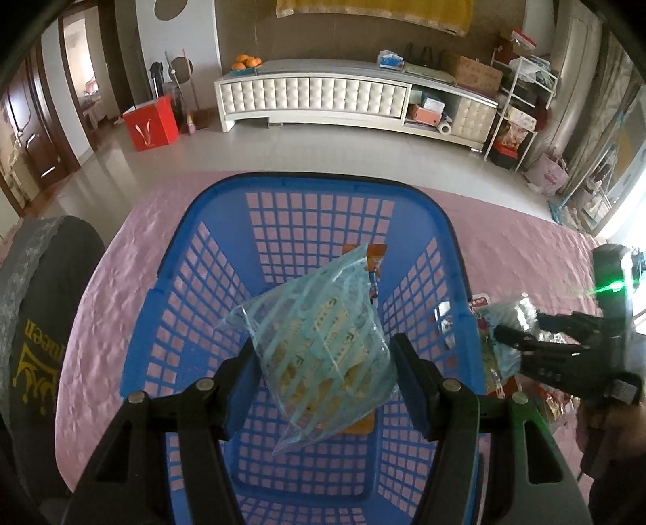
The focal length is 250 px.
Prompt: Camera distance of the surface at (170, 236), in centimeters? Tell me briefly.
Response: That's 29.6 cm.

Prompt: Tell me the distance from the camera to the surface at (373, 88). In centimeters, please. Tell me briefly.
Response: Somewhere near 107.0 cm.

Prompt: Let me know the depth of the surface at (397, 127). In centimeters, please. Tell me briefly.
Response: Around 125.6 cm.

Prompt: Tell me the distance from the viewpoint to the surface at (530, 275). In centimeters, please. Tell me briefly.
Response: Estimated at 27.8 cm.

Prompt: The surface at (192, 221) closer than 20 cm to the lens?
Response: Yes

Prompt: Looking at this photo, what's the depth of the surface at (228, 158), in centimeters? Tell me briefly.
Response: About 116.7 cm.

